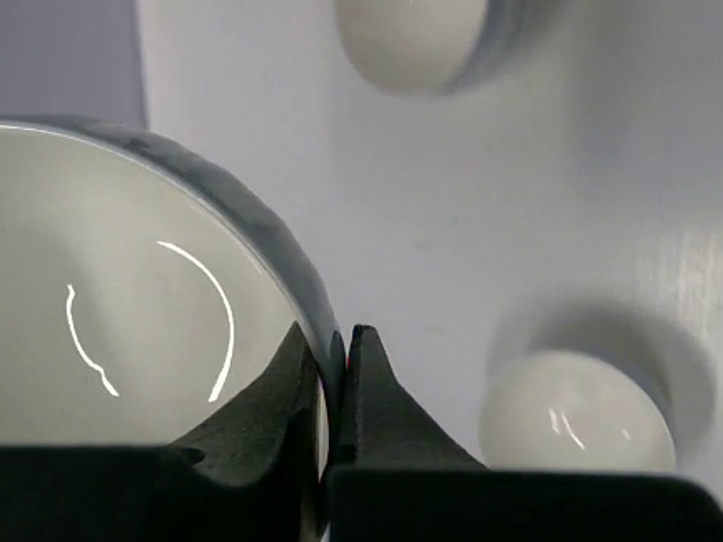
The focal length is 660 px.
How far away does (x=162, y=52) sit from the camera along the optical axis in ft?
2.035

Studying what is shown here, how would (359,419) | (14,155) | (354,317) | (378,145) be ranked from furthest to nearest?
(354,317), (378,145), (14,155), (359,419)

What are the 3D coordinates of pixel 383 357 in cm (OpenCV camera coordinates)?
(0.4, 1.6, 11.9)

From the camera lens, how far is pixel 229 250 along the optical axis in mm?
155

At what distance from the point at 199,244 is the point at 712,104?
32.2 cm

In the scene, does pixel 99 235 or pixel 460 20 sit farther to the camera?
pixel 460 20

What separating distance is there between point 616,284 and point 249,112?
33.7 cm

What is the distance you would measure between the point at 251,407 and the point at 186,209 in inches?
2.78

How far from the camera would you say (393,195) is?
1.628 feet

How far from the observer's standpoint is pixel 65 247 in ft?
0.522

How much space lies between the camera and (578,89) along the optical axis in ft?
1.315

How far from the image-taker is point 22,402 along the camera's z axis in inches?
6.63

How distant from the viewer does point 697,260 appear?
1.244 feet

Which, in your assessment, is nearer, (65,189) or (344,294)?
(65,189)

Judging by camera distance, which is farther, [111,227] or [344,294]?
[344,294]

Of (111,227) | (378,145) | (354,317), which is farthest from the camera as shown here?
(354,317)

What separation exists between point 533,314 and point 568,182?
9.3 cm

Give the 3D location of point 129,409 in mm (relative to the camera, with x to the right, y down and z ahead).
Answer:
(-62, 37, 175)

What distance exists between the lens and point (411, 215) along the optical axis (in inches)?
19.26

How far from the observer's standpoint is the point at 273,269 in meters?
0.120

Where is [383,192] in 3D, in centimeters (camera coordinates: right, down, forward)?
(1.7, -6.0, 50.1)

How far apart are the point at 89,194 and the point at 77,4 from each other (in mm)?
537

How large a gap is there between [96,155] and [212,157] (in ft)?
1.580
